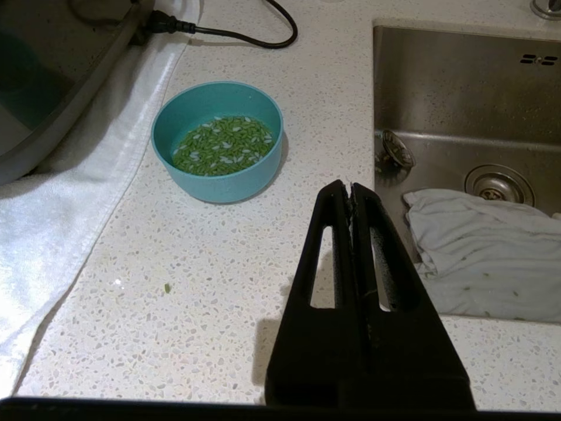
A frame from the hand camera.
the small teal bowl @ (x=219, y=141)-to-point (x=443, y=152) depth gap = 257 mm
direct distance point (x=88, y=139)–the white cloth @ (x=532, y=256) = 605 mm
the white cloth @ (x=532, y=256) distance from lens = 529 mm
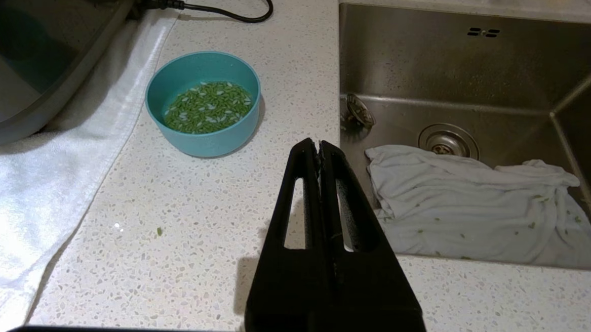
the speckled countertop @ (x=189, y=245)-to-point (x=466, y=74) depth gap = 300 mm
direct distance the sink @ (x=467, y=74)–the crumpled white cloth @ (x=472, y=205) = 238 mm
the teal bowl @ (x=204, y=104) distance from lens = 358 mm
